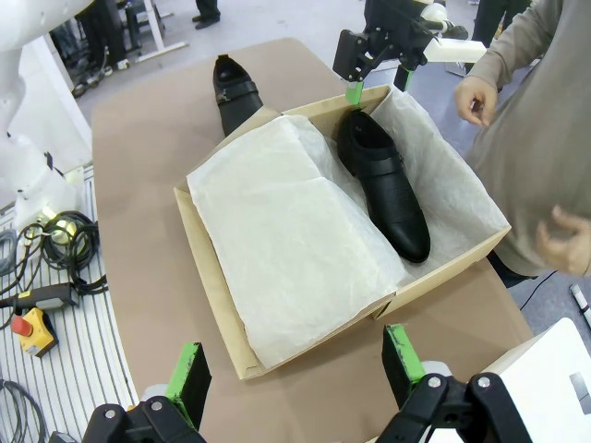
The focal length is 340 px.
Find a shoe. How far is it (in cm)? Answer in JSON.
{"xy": [401, 231], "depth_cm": 44.5}
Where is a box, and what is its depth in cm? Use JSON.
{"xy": [325, 114], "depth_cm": 47.5}
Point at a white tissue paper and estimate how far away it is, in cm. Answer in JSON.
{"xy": [305, 257], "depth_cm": 36.8}
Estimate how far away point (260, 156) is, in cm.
41.3
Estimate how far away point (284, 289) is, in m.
0.372
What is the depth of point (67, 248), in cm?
59.1
